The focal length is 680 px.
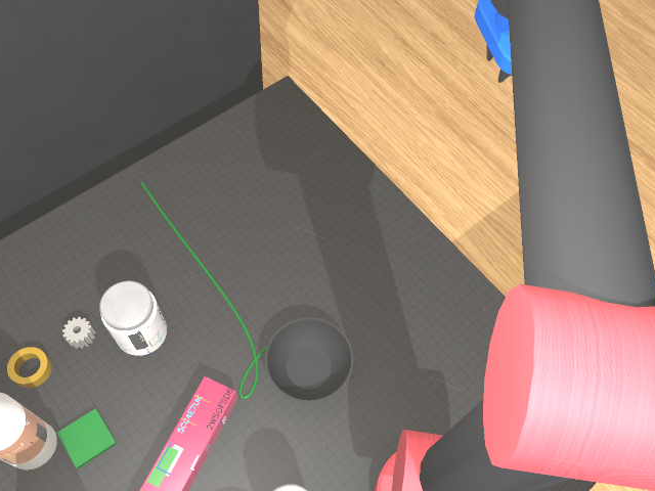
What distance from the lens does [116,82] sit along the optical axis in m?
1.05

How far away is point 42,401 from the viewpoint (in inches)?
35.47

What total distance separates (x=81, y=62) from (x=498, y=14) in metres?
0.59

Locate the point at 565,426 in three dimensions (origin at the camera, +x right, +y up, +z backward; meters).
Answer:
(0.111, -0.084, -0.314)

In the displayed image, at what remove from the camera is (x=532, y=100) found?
47.2cm

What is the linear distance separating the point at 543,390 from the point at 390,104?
204.2 cm

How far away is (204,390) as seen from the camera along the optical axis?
0.88 m

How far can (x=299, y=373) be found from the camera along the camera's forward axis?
928 millimetres

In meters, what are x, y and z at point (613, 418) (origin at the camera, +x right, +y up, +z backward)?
(0.133, -0.081, -0.312)

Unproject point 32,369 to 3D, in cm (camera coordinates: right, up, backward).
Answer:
(-38.8, -16.4, -91.9)

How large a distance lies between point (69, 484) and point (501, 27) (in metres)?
0.74

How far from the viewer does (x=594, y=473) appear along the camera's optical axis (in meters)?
0.33

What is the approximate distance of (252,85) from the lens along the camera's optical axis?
129.0 centimetres

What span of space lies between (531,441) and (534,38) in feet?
1.05

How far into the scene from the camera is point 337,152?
3.618 feet

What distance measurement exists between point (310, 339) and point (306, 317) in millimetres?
36

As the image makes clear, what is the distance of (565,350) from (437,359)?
643 mm

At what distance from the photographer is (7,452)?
0.78 m
